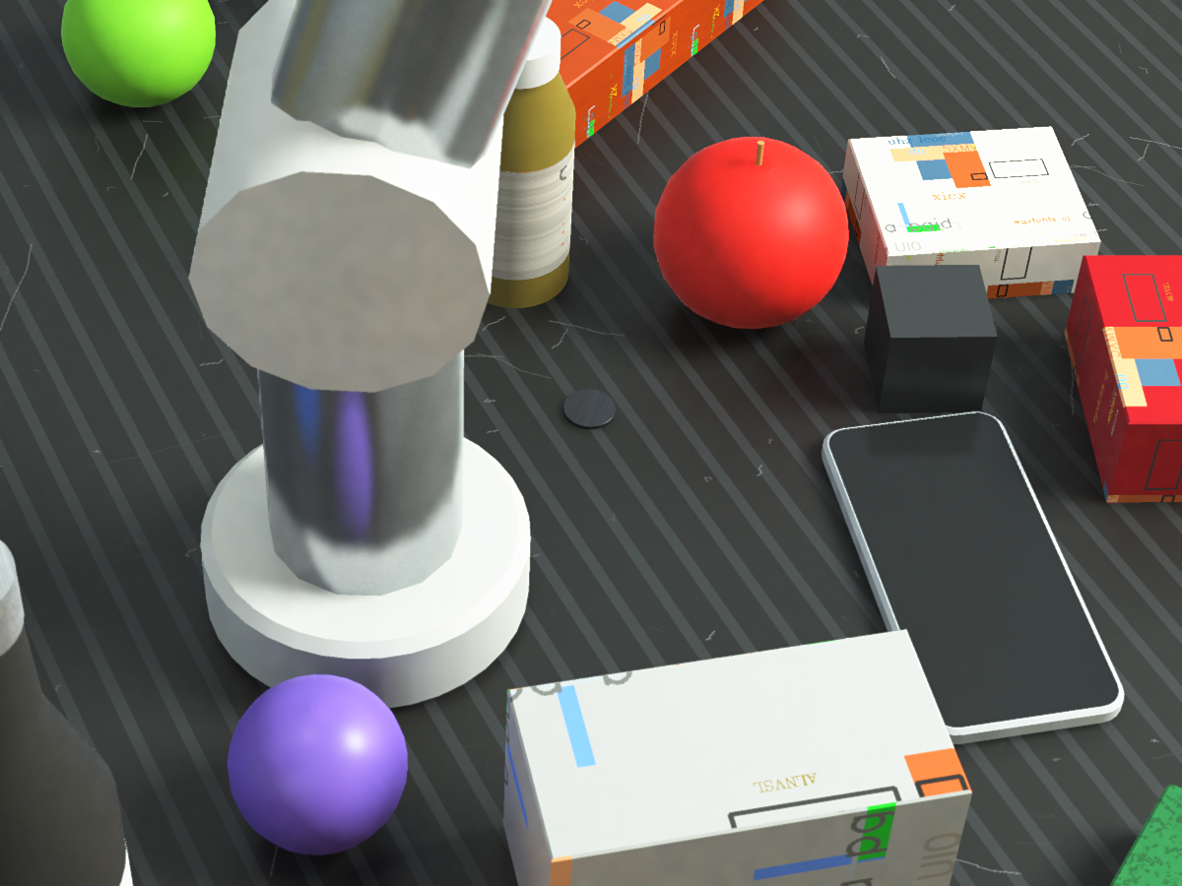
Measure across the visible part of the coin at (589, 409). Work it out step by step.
Real size ≈ 1.9 cm
Endpoints: (563, 409), (615, 409)
Size in the image = 615 − 563 = 52 px
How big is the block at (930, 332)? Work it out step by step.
Real size ≈ 5.6 cm
Endpoints: (930, 265), (930, 411)
Size in the image = 411 − 265 = 146 px
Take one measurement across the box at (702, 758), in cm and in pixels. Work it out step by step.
Real size ≈ 13.8 cm
Endpoints: (505, 758), (957, 758)
Size in the image = 957 − 505 = 452 px
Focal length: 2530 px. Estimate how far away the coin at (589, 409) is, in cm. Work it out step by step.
Distance from the camera = focal length × real size / size in the image = 2530 × 1.9 / 52 = 92.4 cm
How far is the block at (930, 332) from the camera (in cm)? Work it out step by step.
Distance from the camera = focal length × real size / size in the image = 2530 × 5.6 / 146 = 97.0 cm
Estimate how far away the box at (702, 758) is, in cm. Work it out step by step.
Distance from the camera = focal length × real size / size in the image = 2530 × 13.8 / 452 = 77.2 cm
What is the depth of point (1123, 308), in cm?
94.6
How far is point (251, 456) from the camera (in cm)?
88.5
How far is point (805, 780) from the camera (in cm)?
75.2
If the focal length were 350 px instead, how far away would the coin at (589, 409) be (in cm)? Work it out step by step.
Distance from the camera = focal length × real size / size in the image = 350 × 1.9 / 52 = 12.8 cm
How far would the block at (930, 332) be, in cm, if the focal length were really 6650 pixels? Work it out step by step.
Distance from the camera = focal length × real size / size in the image = 6650 × 5.6 / 146 = 255.1 cm
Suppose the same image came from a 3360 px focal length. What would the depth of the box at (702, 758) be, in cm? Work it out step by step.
Distance from the camera = focal length × real size / size in the image = 3360 × 13.8 / 452 = 102.6 cm
